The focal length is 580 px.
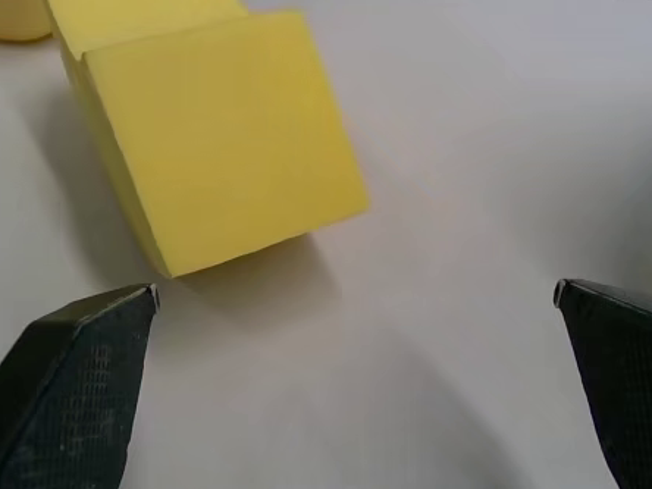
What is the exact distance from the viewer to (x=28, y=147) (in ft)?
0.56

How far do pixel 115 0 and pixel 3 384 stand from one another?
0.11 metres

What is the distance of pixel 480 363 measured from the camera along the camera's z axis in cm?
13.9

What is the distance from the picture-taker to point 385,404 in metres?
0.13

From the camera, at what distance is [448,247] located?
16.4 centimetres

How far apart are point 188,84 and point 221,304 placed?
0.176ft

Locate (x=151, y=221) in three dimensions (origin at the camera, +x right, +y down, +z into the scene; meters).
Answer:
(-0.035, -0.005, 0.117)

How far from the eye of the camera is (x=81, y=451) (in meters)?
0.07

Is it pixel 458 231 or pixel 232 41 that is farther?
pixel 458 231

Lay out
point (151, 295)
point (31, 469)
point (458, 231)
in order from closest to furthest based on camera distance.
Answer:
point (31, 469) < point (151, 295) < point (458, 231)

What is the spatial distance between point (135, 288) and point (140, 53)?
0.168ft

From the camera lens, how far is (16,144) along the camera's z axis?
172mm

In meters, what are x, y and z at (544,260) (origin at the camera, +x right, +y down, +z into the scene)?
(0.062, 0.005, 0.164)

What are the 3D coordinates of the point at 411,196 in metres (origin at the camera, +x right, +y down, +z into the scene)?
(0.026, -0.015, 0.177)

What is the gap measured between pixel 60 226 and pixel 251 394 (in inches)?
2.76

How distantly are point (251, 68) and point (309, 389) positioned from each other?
72 millimetres

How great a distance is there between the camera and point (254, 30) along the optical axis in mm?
125

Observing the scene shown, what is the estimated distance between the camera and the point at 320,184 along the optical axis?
128 millimetres

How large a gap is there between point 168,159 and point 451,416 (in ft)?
0.27

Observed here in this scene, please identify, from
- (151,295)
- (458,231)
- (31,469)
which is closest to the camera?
(31,469)

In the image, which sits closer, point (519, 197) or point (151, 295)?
point (151, 295)

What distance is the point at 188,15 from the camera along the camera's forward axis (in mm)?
147
